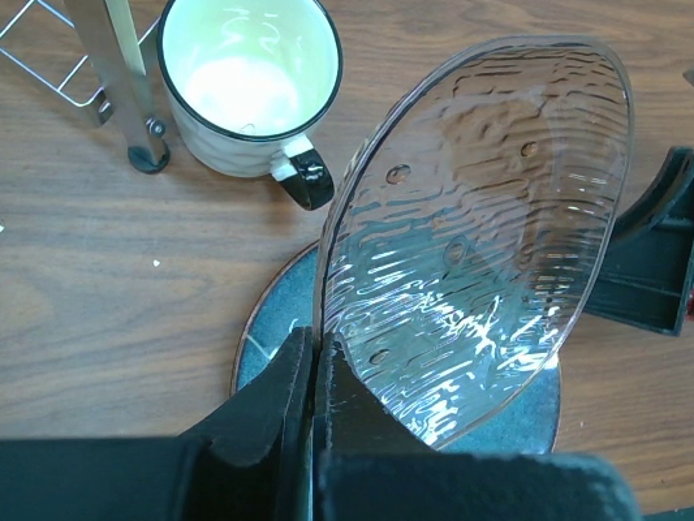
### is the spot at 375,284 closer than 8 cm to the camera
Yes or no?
No.

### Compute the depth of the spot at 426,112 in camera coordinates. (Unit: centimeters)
~13.6 cm.

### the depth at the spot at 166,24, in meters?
~0.232 m.

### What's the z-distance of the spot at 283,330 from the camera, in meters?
~0.295 m.

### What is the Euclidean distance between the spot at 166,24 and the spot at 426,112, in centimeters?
~15.8 cm.

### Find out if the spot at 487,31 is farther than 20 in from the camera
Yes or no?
No.

